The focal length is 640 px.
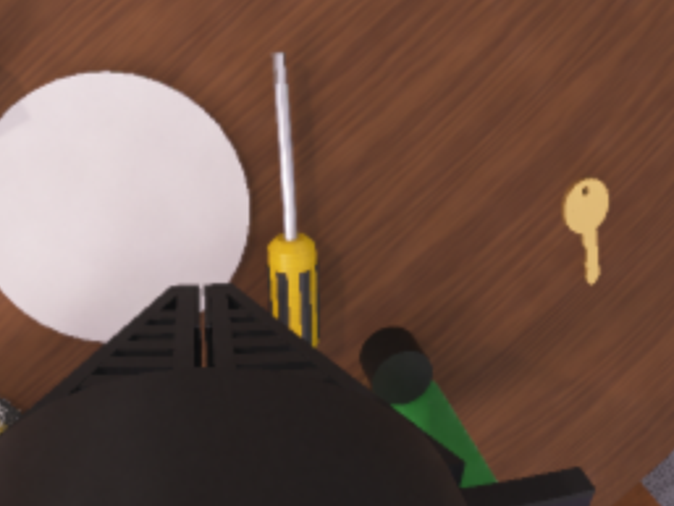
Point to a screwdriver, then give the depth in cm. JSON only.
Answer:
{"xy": [292, 247], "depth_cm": 21.9}

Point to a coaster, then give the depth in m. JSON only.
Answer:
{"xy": [106, 200], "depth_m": 0.209}

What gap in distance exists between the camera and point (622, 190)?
263 millimetres

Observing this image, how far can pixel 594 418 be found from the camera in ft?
1.013

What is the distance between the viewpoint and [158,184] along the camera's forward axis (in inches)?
8.34

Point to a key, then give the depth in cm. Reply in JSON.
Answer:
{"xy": [586, 218], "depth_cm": 25.9}

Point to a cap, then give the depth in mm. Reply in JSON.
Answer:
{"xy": [394, 365], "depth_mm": 241}

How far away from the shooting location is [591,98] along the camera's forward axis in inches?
9.59

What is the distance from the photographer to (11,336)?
224 mm

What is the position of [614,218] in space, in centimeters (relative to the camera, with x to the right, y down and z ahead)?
(12.3, -1.3, 26.7)

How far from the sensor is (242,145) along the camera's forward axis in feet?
0.714

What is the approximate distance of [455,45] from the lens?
223 millimetres

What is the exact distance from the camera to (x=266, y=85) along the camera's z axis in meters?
0.212
